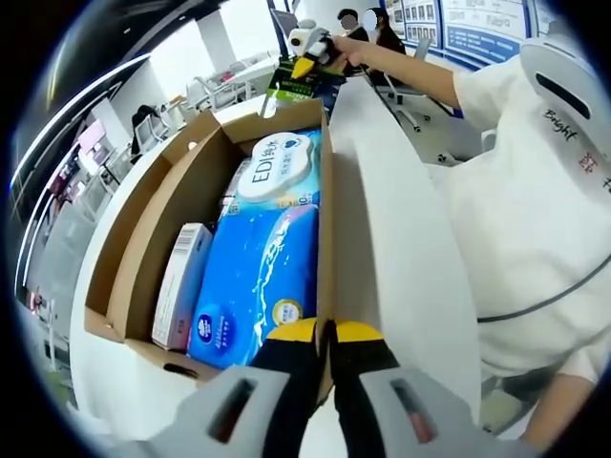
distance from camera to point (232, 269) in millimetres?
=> 140 mm.
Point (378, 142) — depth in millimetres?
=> 292 mm.
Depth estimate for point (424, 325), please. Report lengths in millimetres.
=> 143 mm.
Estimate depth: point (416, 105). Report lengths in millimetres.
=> 1806 mm.
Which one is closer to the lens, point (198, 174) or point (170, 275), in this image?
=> Point (170, 275).
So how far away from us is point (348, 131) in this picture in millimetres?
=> 325 mm.
